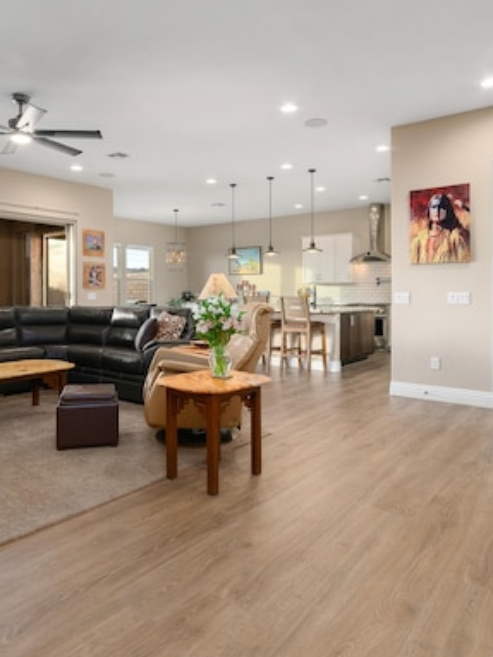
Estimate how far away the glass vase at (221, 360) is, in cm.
313.7
